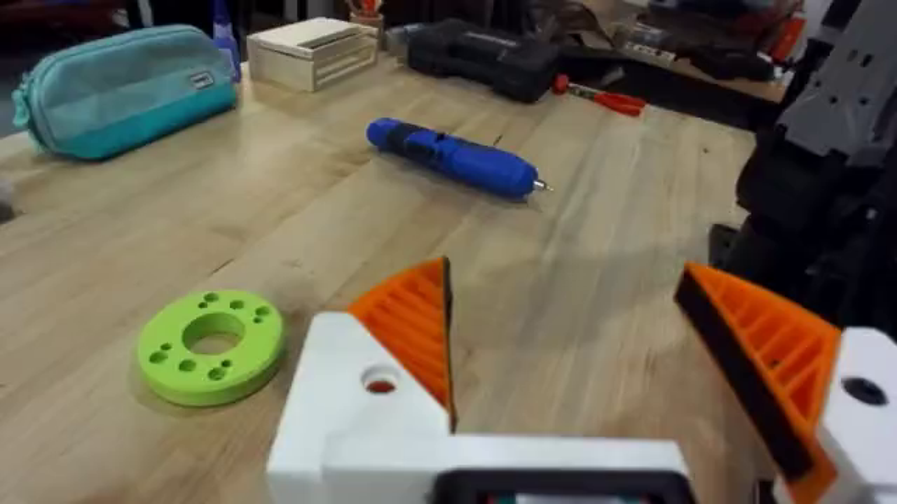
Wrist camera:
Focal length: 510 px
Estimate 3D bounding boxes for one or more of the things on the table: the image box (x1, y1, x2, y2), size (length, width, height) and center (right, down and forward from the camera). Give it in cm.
1. green round disc: [137, 291, 283, 406], [8.5, 8.4, 2.1], [-15.4, 6.4, 33.6] cm

